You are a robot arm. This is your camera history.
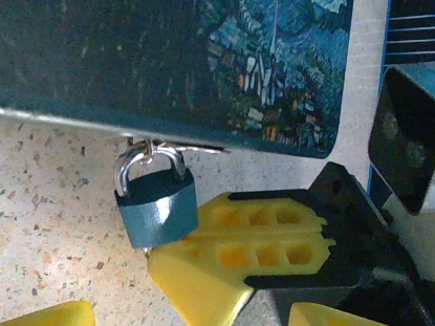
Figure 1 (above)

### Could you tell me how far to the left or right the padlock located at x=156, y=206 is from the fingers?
0.011 meters left.

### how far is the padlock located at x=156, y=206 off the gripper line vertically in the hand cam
0.009 meters up.

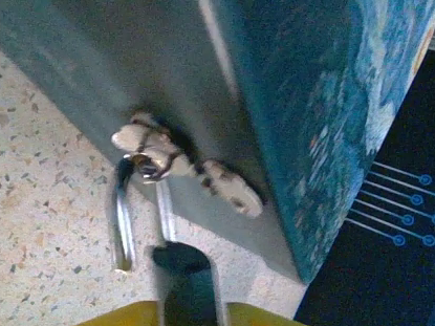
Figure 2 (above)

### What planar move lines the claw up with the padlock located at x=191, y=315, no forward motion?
0.000 meters right; 0.012 meters up.

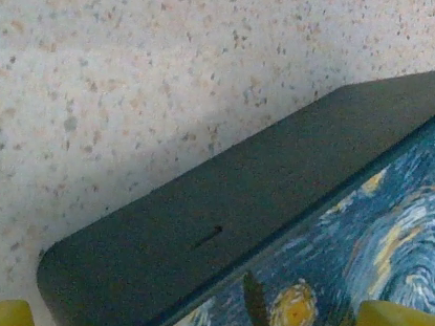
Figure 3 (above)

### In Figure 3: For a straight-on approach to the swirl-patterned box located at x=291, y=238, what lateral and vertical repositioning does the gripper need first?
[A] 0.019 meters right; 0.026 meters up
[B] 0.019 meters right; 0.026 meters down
A

